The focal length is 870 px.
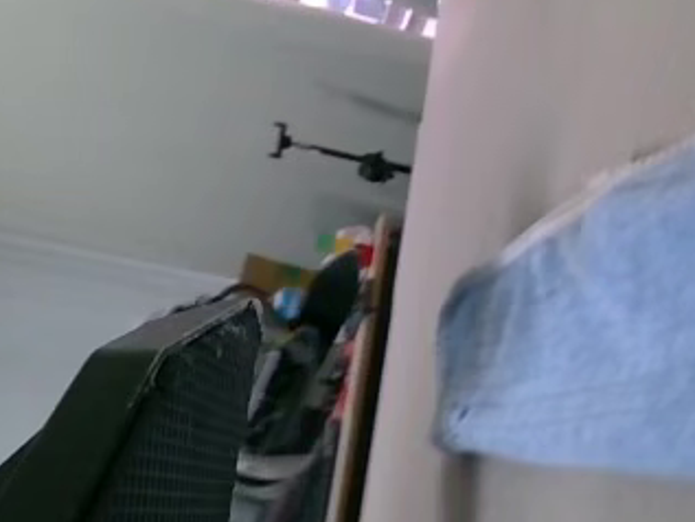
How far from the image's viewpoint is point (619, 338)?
28.0cm

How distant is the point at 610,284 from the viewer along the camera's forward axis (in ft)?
0.93

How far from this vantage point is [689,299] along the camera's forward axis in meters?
0.24

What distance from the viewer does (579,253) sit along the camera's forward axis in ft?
1.00

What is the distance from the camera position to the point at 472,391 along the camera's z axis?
1.434ft

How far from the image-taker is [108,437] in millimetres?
69

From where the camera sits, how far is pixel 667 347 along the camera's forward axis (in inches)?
9.85

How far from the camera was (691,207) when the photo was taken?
233 mm

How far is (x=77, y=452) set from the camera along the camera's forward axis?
0.07 m
